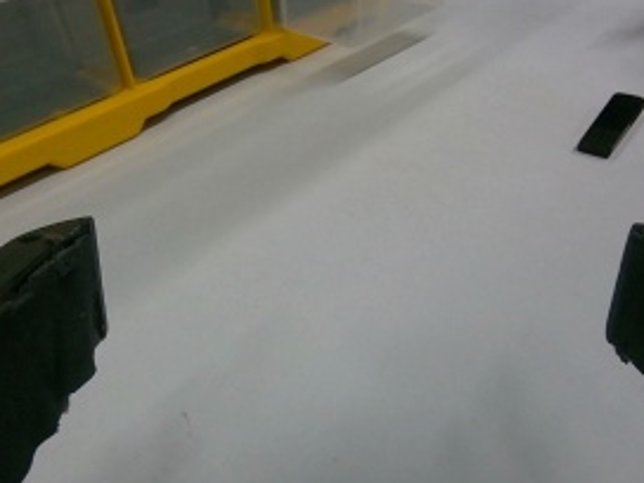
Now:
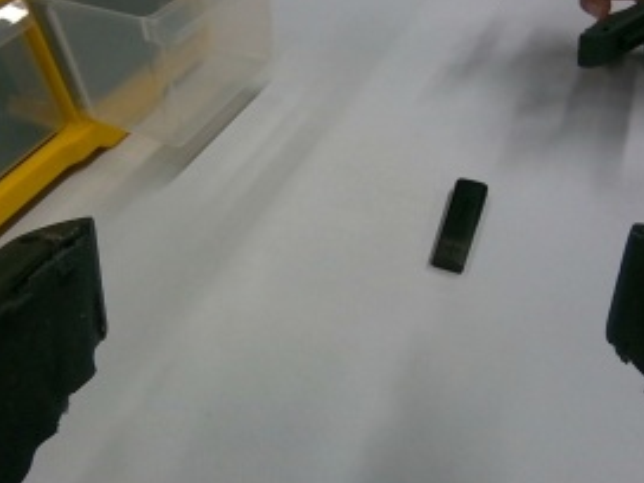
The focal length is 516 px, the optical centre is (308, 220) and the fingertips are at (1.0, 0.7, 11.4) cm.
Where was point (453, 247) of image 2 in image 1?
[602, 134]
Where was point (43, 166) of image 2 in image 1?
[239, 55]
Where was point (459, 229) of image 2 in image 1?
[610, 122]
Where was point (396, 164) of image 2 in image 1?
[551, 87]
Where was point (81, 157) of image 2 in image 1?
[267, 59]
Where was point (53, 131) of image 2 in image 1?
[249, 34]
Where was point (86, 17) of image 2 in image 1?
out of view
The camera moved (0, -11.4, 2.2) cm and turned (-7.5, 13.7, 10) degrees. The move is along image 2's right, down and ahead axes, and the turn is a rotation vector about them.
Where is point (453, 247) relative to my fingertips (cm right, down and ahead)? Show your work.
Match in image 1: (602, 134)
Lens distortion: small
With the camera's turn undone = (602, 134) rotated by (7.5, -13.7, -10) degrees = (440, 37)
Parallax in y = 37 - 247 = -210 px
Pixels from centre = 37 - 220 = -183 px
Depth = (focal length * move down - pixels from centre * move ahead) / parallax = (516 * (-11.4) - (-183) * 2.2) / (-210) = (-5882.4 - (-402.6)) / (-210) = -5479.8 / (-210) = 26.1 cm
Right of the camera = (x - centre x) * depth / focal length = (453 - 308) * 26.1 / 516 = 7.3 cm
Down from the camera = (y - centre y) * depth / focal length = (247 - 220) * 26.1 / 516 = 1.4 cm
Offset = (right, down, depth) - fingertips = (7.3, 1.4, 26.1) - (1.0, 0.7, 11.4) = (6.3, 0.7, 14.7) cm
Between the fingers? no
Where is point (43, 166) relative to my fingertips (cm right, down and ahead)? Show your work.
Match in image 1: (239, 55)
Lens distortion: small
With the camera's turn undone = (239, 55) rotated by (7.5, -13.7, -10) degrees = (61, -10)
Parallax in y = -10 - 166 = -176 px
Pixels from centre = -10 - 220 = -230 px
Depth = (focal length * move down - pixels from centre * move ahead) / parallax = (516 * (-11.4) - (-230) * 2.2) / (-176) = (-5882.4 - (-506)) / (-176) = -5376.4 / (-176) = 30.5 cm
Right of the camera = (x - centre x) * depth / focal length = (43 - 308) * 30.5 / 516 = -15.7 cm
Down from the camera = (y - centre y) * depth / focal length = (166 - 220) * 30.5 / 516 = -3.2 cm
Offset = (right, down, depth) - fingertips = (-15.7, -3.2, 30.5) - (1.0, 0.7, 11.4) = (-16.7, -3.9, 19.1) cm
Between the fingers? no
